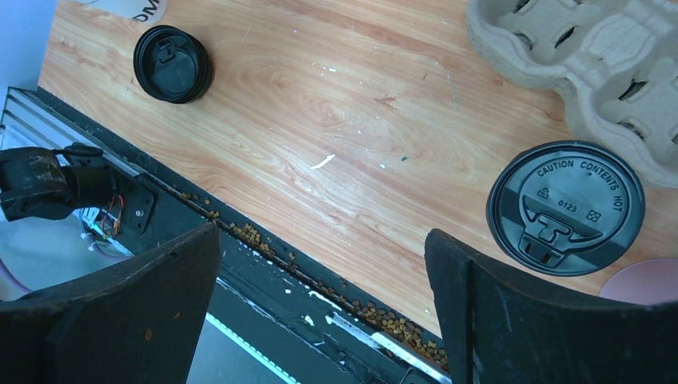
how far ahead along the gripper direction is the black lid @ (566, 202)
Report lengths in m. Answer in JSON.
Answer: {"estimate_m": 0.052}
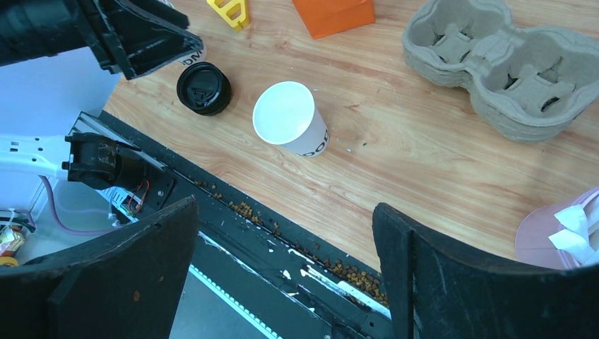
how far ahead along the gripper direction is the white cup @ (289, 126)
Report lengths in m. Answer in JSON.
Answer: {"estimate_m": 0.207}
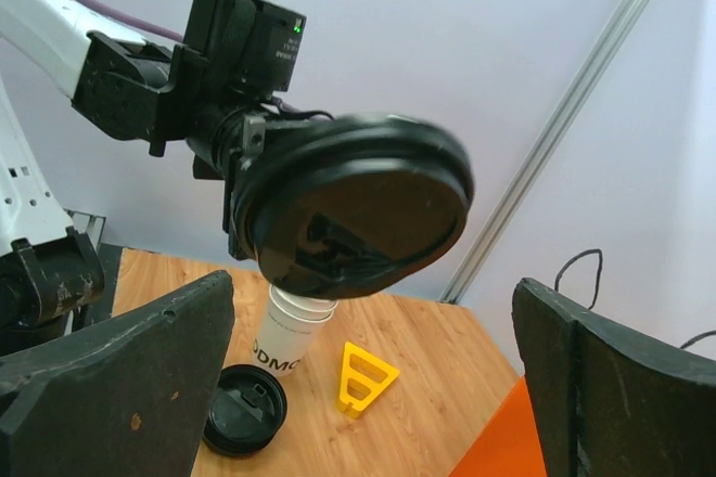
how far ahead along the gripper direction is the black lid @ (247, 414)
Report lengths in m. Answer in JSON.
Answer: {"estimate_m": 0.084}
